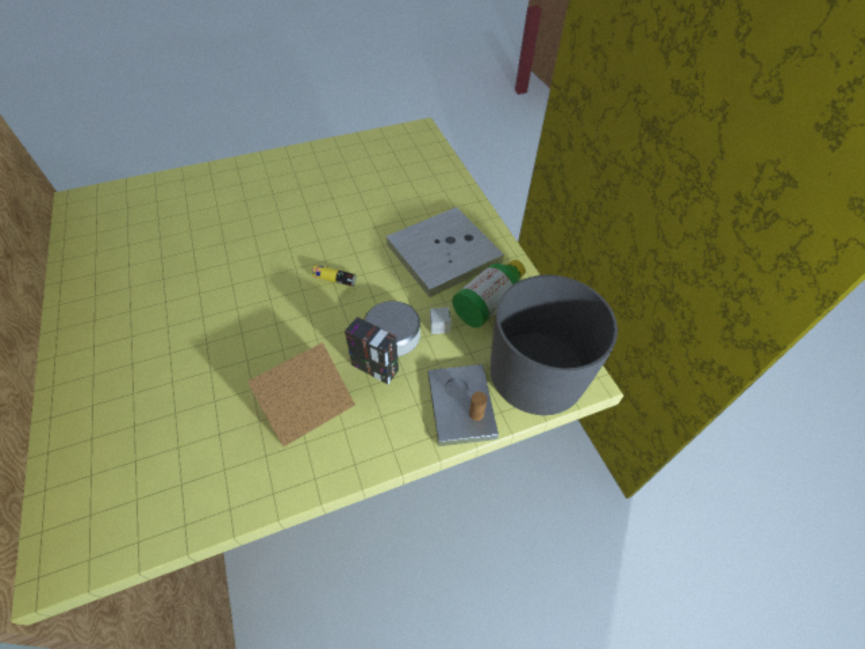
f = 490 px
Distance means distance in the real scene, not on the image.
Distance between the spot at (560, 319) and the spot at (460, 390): 0.179 meters
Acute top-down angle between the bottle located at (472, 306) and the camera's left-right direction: 46°
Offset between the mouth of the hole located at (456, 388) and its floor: 0.005 meters
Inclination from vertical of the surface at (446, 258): 90°
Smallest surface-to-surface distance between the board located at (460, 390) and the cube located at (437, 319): 0.071 meters
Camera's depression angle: 53°
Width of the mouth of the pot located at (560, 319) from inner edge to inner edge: 0.142 meters
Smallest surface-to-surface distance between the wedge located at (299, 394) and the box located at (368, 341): 0.027 meters
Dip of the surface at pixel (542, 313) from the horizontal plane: 87°
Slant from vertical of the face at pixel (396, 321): 90°
